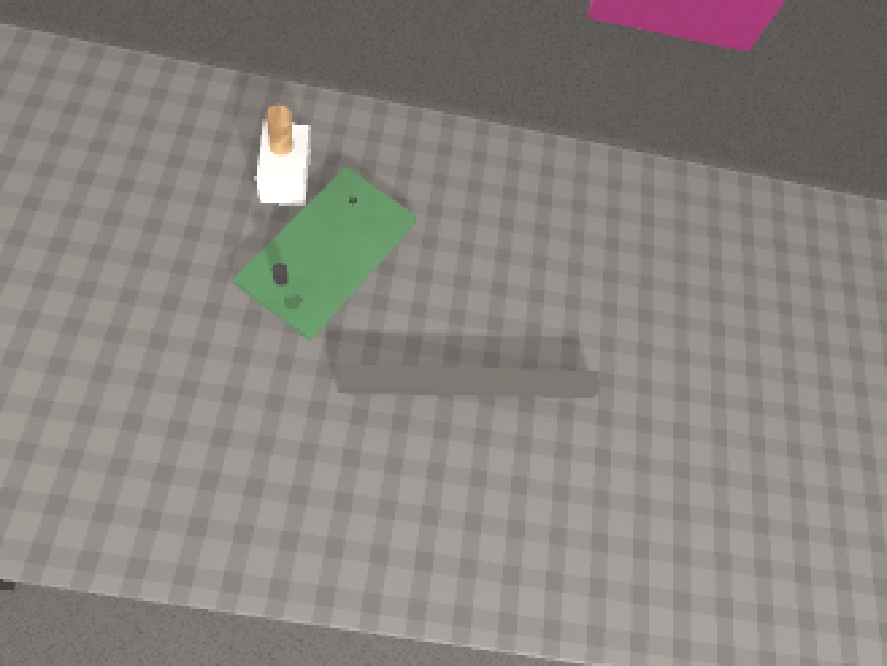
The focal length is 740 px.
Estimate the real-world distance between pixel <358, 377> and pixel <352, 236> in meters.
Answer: 0.144
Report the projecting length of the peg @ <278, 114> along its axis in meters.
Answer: 0.047
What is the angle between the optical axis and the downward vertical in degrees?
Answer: 23
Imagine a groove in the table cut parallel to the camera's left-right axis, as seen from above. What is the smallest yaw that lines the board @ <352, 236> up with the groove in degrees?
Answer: 54
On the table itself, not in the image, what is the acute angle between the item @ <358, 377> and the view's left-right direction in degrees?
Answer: 1
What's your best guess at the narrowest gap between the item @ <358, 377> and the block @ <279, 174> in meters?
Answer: 0.176
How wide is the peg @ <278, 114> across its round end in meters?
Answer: 0.022
